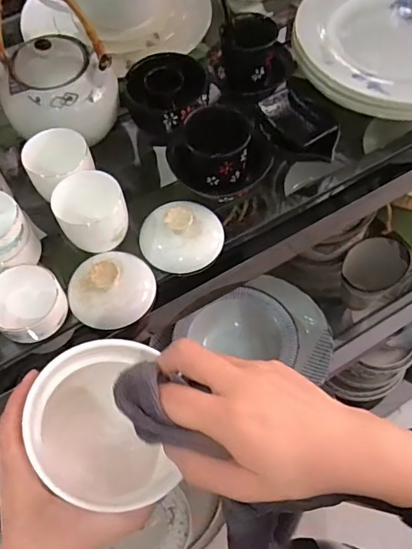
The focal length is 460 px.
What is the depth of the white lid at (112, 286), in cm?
48.9
